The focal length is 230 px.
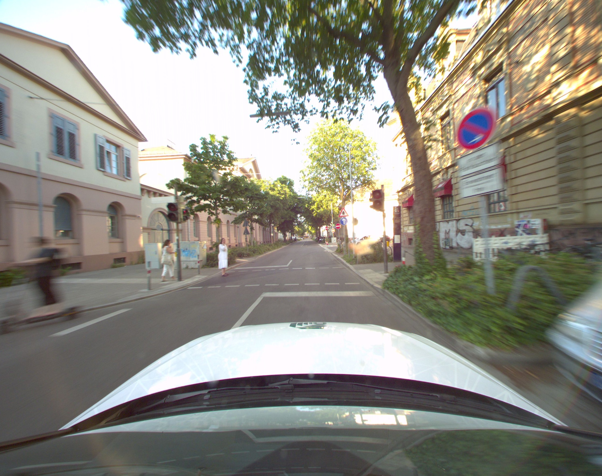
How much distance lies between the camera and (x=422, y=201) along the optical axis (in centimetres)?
500

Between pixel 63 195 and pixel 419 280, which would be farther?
pixel 63 195

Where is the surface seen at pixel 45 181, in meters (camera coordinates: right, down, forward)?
(-11.47, -2.39, 9.94)

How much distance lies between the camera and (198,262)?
12.6 m

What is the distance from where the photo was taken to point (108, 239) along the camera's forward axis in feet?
42.7

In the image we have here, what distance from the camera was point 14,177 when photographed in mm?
8903

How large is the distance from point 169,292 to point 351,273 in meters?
6.68

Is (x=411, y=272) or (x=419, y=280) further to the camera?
(x=411, y=272)

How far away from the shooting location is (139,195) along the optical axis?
50.6 ft

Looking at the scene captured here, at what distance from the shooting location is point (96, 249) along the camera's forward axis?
12210 millimetres

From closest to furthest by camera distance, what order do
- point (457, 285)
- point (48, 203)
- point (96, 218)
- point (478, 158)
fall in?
point (478, 158) → point (457, 285) → point (48, 203) → point (96, 218)

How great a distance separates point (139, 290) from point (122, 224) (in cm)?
948

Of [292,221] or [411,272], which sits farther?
[292,221]

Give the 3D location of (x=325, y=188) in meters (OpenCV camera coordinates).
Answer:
(1.93, -4.55, 21.52)

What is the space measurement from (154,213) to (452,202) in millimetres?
21170

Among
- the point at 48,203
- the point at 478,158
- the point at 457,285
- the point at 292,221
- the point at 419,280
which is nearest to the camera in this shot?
the point at 478,158

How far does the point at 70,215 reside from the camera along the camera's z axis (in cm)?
1137

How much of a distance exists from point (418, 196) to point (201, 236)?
921 inches

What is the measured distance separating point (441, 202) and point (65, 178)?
2035 centimetres

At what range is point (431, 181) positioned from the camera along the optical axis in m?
5.04

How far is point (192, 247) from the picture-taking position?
12.6m

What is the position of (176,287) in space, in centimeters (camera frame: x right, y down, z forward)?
(-447, 175, 783)

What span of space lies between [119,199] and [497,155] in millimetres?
17718
